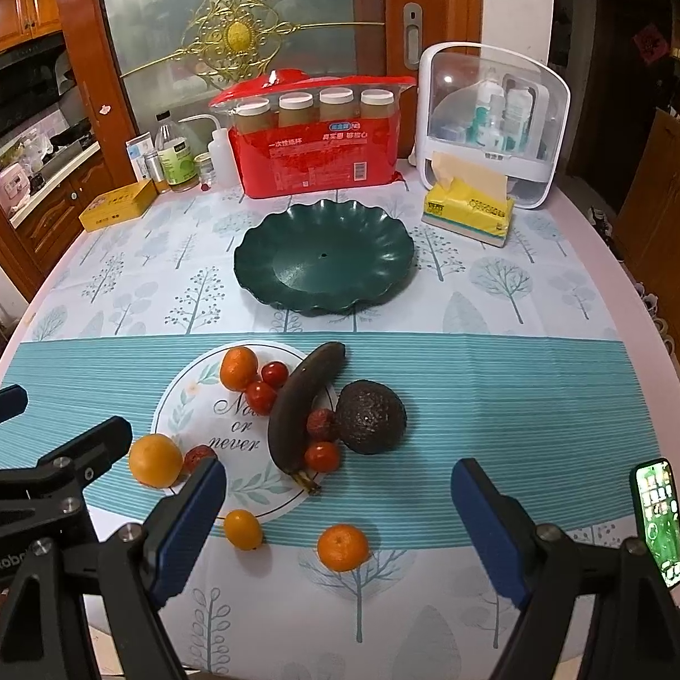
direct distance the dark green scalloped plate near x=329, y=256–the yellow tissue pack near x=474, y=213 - 22.5 cm
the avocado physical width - 5.9 cm
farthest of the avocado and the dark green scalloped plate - the dark green scalloped plate
